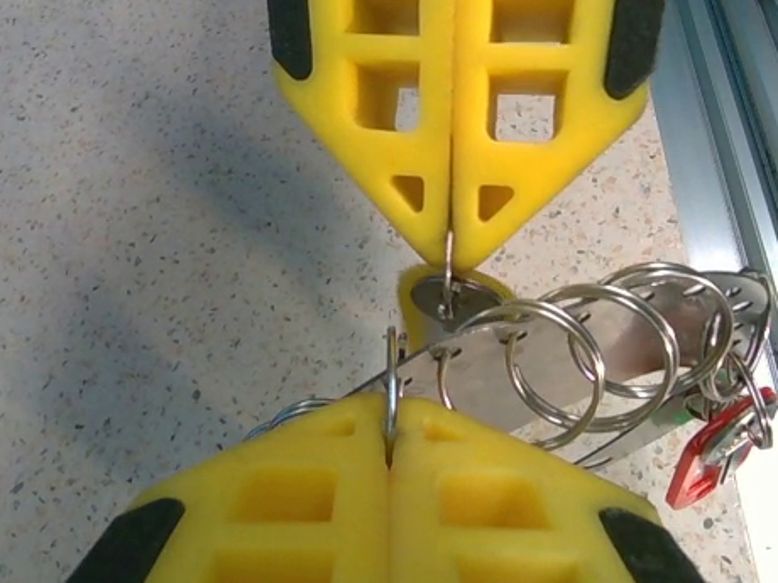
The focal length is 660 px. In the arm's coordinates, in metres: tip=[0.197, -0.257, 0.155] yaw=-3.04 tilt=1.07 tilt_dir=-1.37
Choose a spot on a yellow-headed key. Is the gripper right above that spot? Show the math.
Yellow-headed key: at (421, 299)
Going straight down, the gripper lands at: (474, 545)
Error right in the picture ≈ 0.004 m
Error up in the picture ≈ 0.025 m
Picture right, in the arm's axes = (cos(yaw), sin(yaw)) = (cos(-3.04), sin(-3.04)) = (-0.995, -0.101)
Picture up, in the arm's axes = (-sin(yaw), cos(yaw)) = (0.101, -0.995)
Move = error right × picture right + error up × picture up = 0.004 × (-0.995, -0.101) + 0.025 × (0.101, -0.995) = (-0.001, -0.025) m
Goal = tip + move = (0.197, -0.257) + (-0.001, -0.025) = (0.196, -0.282) m
Length of the move = √((-0.001)² + (-0.025)²) = 0.025 m
Lined up (within 0.02 m)? 0.025 ≥ 0.02, so no
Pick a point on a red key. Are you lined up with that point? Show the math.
Red key: at (701, 453)
Going straight down, the gripper lands at: (474, 545)
Error right in the picture ≈ 0.056 m
Error up in the picture ≈ 0.009 m
Picture right, in the arm's axes = (cos(yaw), sin(yaw)) = (cos(-3.04), sin(-3.04)) = (-0.995, -0.101)
Picture up, in the arm's axes = (-sin(yaw), cos(yaw)) = (0.101, -0.995)
Move = error right × picture right + error up × picture up = 0.056 × (-0.995, -0.101) + 0.009 × (0.101, -0.995) = (-0.055, -0.015) m
Goal = tip + move = (0.197, -0.257) + (-0.055, -0.015) = (0.142, -0.272) m
Length of the move = √((-0.055)² + (-0.015)²) = 0.057 m
Lined up (within 0.02 m)? 0.057 ≥ 0.02, so no
